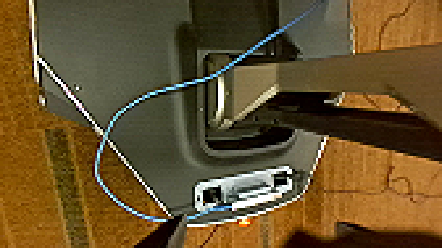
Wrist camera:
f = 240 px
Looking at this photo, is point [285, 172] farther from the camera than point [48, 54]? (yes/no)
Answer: yes
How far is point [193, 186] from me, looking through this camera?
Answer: That's 407 mm.
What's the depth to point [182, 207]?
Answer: Somewhere near 404 mm.
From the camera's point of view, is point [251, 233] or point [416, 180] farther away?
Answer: That's point [416, 180].
